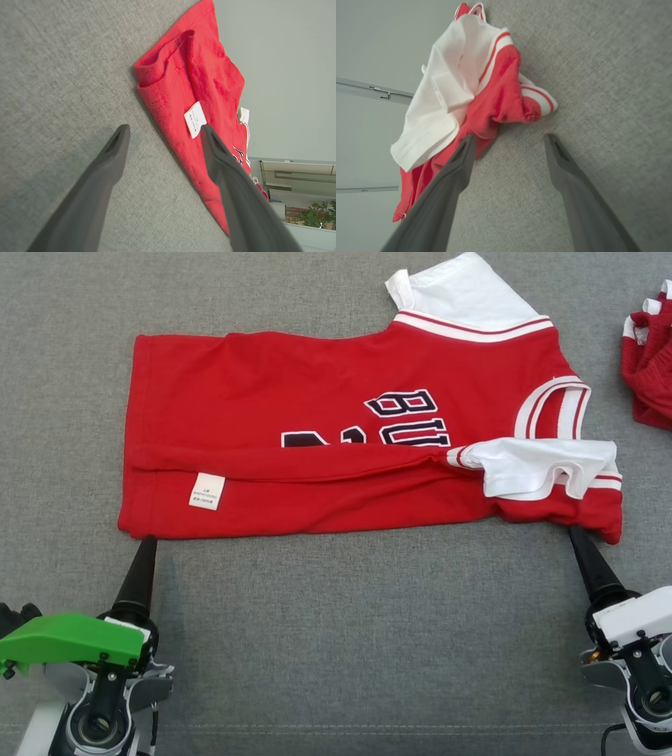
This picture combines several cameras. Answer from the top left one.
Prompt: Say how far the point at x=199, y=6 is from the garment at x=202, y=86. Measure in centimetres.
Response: Around 10.5 cm

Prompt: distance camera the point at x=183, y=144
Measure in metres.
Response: Around 0.148 m

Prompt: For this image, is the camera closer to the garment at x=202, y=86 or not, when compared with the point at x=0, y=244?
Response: No

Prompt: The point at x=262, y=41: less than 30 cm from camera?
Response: No

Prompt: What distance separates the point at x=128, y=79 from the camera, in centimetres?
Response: Around 11.3 cm

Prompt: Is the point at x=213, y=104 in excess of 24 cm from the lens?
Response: No

